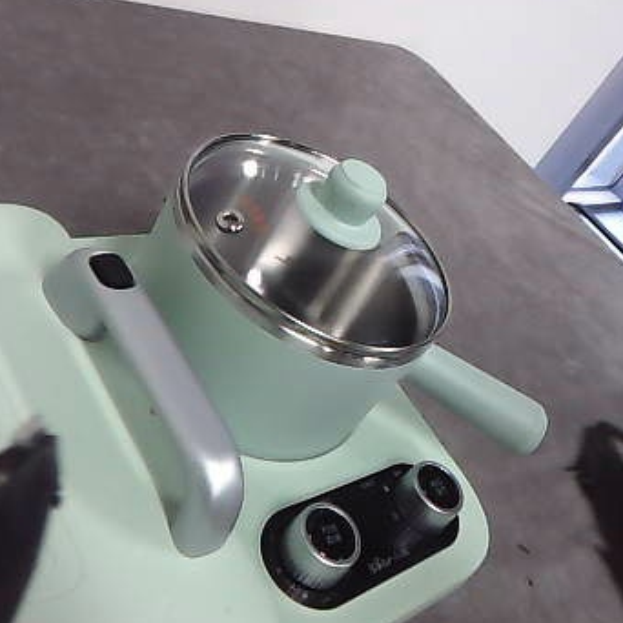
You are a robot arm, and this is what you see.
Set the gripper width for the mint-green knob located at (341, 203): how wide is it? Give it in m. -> 0.041
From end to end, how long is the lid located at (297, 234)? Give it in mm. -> 152
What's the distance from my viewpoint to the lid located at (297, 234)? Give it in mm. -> 400
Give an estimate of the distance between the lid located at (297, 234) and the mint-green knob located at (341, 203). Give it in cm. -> 2.6
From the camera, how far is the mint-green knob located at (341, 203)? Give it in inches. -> 15.8
